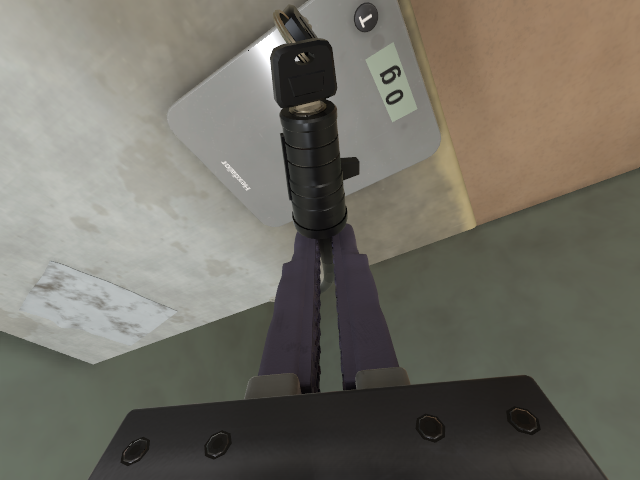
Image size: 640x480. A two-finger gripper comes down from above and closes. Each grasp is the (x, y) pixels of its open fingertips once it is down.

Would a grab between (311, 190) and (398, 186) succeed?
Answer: No

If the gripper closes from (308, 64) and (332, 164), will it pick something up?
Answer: No

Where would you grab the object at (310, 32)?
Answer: [[259, 121], [385, 118]]

